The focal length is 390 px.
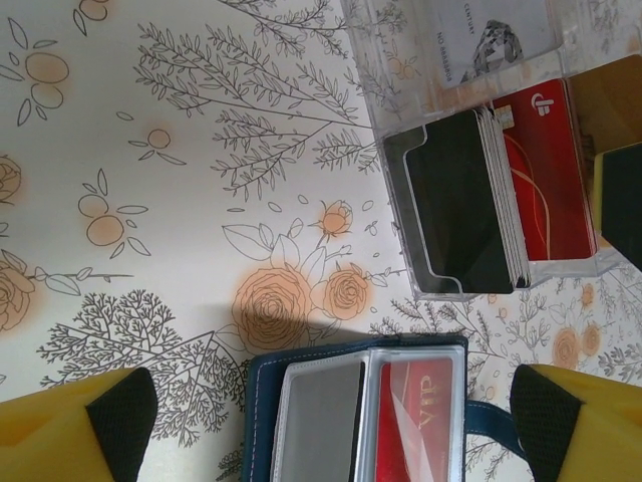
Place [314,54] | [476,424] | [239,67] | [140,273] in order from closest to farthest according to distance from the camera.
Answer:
[140,273] < [239,67] < [314,54] < [476,424]

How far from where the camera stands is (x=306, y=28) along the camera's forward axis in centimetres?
19.6

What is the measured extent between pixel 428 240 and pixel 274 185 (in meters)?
0.088

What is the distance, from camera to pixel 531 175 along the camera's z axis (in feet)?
0.625

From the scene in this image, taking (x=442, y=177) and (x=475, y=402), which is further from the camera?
(x=475, y=402)

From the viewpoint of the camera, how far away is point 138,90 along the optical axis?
0.511ft

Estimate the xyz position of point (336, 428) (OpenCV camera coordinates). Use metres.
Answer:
(0.006, 0.089, 0.185)

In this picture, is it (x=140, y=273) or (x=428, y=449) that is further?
(x=428, y=449)

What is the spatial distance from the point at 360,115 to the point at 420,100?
0.048 meters

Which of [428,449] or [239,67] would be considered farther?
[428,449]

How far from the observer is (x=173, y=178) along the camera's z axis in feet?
0.532

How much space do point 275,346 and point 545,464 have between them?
125 millimetres

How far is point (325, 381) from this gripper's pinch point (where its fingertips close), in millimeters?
86

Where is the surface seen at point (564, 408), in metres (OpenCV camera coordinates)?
(0.045, 0.031, 0.073)

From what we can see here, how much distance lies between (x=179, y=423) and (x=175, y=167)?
0.106m

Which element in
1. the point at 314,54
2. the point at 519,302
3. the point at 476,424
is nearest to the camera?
the point at 314,54

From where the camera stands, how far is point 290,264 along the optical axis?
189 millimetres

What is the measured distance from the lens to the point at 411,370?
0.699 ft

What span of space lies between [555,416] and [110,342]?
147 millimetres

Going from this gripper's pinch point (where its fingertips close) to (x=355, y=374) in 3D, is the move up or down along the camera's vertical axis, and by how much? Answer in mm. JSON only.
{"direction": "down", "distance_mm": 30}

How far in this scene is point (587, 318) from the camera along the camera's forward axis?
0.332 meters

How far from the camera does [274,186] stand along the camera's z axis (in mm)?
185

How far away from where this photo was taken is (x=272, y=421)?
156 millimetres

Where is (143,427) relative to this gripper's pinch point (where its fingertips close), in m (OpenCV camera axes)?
(-0.043, 0.008, -0.005)

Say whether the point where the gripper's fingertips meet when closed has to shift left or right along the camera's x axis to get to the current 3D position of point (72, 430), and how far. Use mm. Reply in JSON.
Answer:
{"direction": "left", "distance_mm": 45}

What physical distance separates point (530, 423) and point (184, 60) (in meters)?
0.176

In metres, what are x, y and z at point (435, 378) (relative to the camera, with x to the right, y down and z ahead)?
(0.064, 0.078, 0.222)
